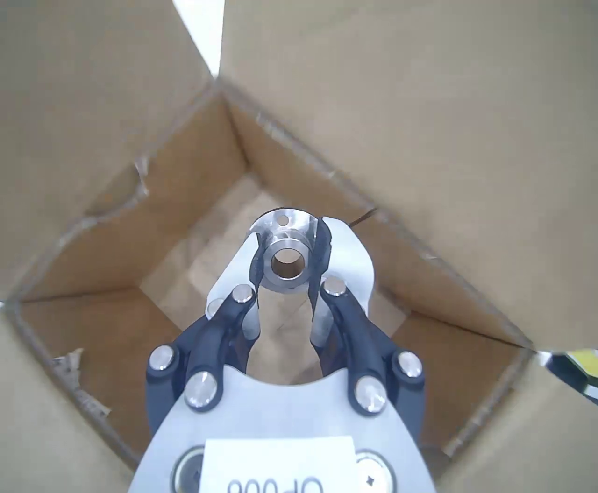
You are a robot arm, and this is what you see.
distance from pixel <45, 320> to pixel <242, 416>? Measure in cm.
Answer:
Straight line: 20.0 centimetres.
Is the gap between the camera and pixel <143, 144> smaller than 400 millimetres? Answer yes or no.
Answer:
Yes.
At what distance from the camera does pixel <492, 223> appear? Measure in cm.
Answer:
10.5 centimetres.
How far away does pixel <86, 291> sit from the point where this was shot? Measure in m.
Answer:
Its depth is about 0.208 metres.
